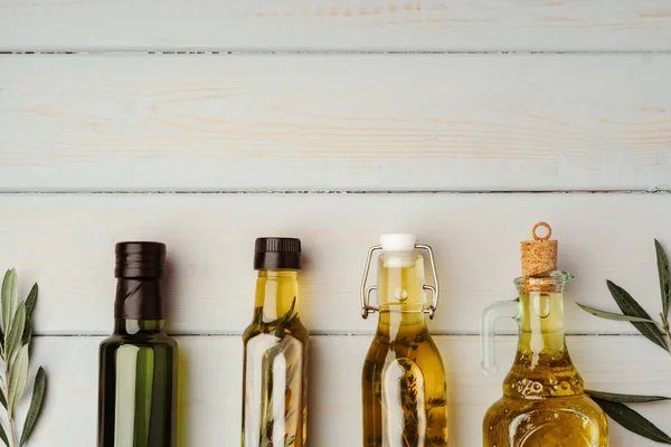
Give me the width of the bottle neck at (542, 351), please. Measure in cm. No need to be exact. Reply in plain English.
3 centimetres wide.
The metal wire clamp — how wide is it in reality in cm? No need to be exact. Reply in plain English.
Around 5 centimetres across.
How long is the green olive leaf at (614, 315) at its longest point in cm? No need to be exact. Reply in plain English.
It's about 6 centimetres long.
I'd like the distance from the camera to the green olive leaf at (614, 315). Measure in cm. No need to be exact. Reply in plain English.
It's about 74 centimetres away.
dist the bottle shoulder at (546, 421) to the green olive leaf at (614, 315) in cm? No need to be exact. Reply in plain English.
My estimate is 10 centimetres.
